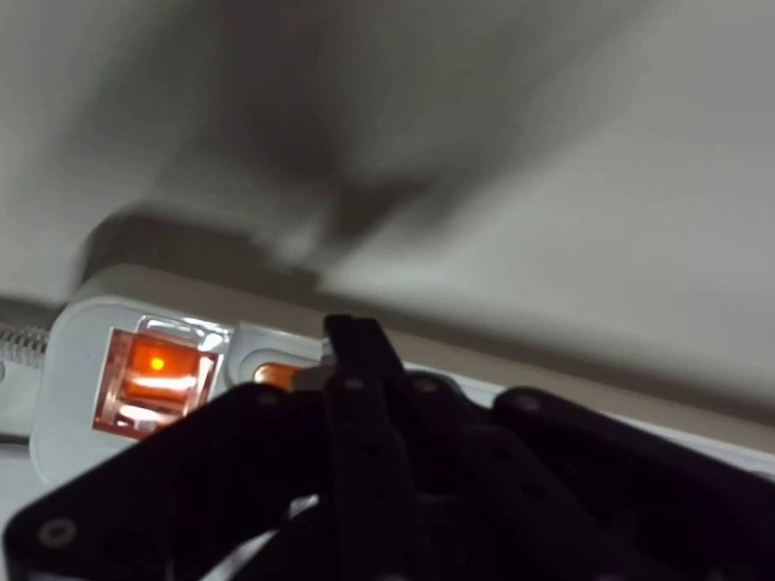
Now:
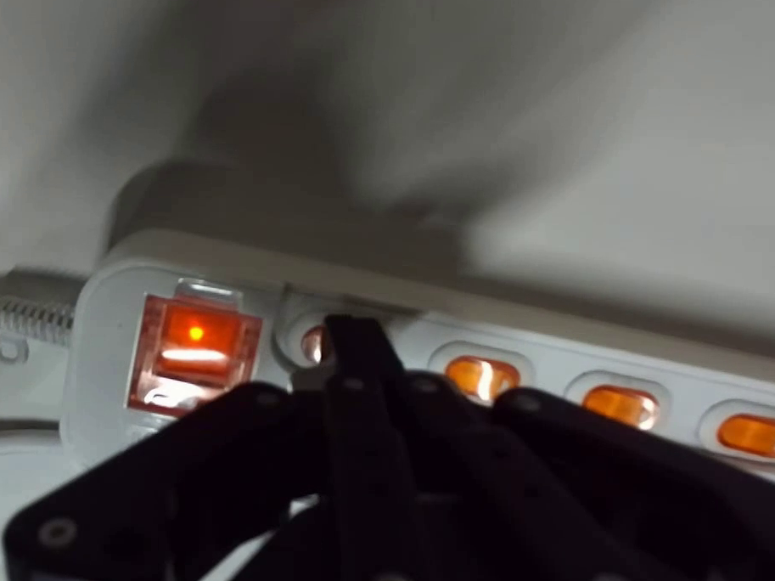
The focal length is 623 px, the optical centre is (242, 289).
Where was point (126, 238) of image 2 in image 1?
[99, 271]
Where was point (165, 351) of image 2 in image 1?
[128, 378]
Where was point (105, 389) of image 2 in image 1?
[72, 411]
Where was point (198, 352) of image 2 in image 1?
[158, 381]
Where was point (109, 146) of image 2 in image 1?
[85, 187]
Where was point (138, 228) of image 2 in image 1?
[111, 263]
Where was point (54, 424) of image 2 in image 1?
[25, 440]
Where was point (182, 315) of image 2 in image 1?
[145, 348]
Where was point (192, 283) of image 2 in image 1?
[154, 320]
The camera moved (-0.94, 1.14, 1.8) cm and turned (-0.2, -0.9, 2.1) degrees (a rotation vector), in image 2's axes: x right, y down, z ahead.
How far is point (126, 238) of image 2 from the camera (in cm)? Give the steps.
Same point in image 1: (99, 271)
Lens distortion: small
Without the rotation = (99, 271) rotated by (0.2, 0.9, -2.1) degrees = (109, 274)
Parallax in y = 274 - 238 = 36 px
Pixels from centre = 274 - 289 = -15 px
Depth = (focal length * move down - pixels from centre * move ahead) / parallax = (623 * 1.14 - (-15) * 1.8) / 36 = (710.22 - (-27)) / 36 = 737.22 / 36 = 20.5 cm
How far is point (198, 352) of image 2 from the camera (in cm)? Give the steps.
Same point in image 1: (158, 381)
Lens distortion: small
Without the rotation = (158, 381) rotated by (0.2, 0.9, -2.1) degrees = (171, 381)
Parallax in y = 381 - 352 = 29 px
Pixels from centre = 381 - 289 = 92 px
Depth = (focal length * move down - pixels from centre * move ahead) / parallax = (623 * 1.14 - 92 * 1.8) / 29 = (710.22 - 165.6) / 29 = 544.62 / 29 = 18.8 cm
